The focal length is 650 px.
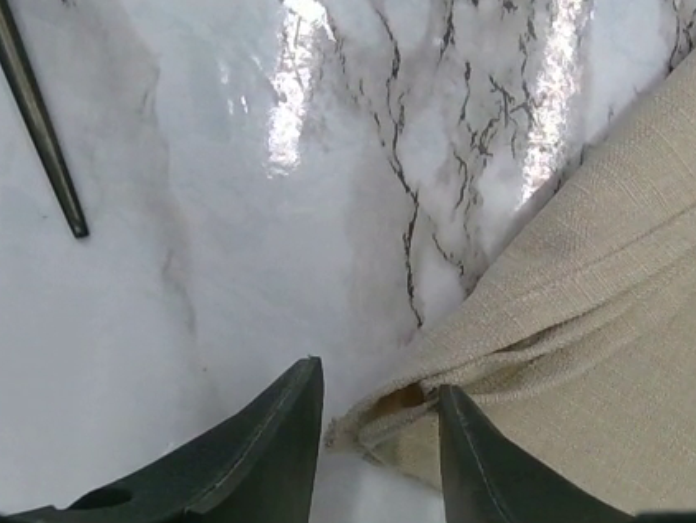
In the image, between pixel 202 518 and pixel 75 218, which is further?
pixel 75 218

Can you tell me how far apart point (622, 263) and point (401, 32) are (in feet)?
0.28

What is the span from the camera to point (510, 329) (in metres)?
0.16

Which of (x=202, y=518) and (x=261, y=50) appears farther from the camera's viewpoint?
(x=261, y=50)

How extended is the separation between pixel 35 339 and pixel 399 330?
0.10m

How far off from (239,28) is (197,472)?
4.86 inches

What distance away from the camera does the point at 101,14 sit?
0.17m

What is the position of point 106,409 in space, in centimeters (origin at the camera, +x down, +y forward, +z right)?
(4.0, 17.4, -6.4)

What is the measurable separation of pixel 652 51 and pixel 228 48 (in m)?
0.12

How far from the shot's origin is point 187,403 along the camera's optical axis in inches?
6.93

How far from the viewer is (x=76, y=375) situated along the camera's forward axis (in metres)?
0.17

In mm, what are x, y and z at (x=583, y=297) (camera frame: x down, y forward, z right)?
(9, 163, 61)

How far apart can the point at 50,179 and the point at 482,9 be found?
0.12 metres

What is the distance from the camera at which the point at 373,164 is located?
0.18m

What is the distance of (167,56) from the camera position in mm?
174

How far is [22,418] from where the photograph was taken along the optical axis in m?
0.17

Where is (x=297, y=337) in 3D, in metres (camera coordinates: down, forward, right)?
(0.021, 0.178, -0.014)

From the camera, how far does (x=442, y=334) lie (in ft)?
0.54

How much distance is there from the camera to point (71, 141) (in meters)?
0.17

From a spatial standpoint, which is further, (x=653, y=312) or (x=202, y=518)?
(x=653, y=312)

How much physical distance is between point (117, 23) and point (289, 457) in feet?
0.39
